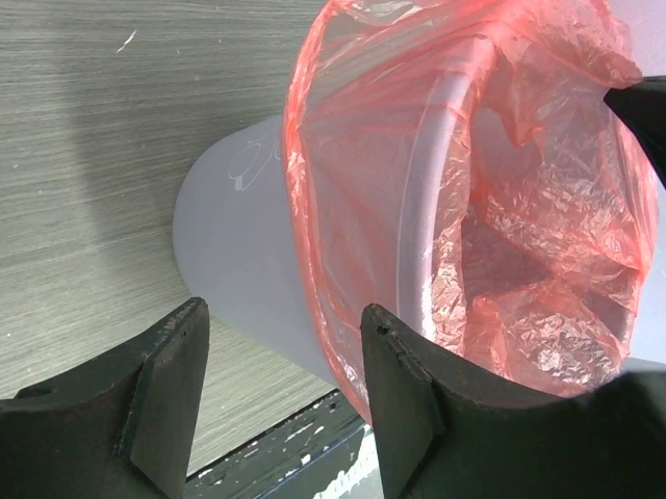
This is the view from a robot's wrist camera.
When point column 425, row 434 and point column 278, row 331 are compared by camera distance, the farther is point column 278, row 331.
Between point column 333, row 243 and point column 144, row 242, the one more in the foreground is point column 333, row 243.
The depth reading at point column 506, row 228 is 31.5 cm.
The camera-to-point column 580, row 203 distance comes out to 29.8 cm.
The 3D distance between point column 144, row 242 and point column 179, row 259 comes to 3.2 cm.
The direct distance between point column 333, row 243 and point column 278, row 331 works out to 11.6 cm.
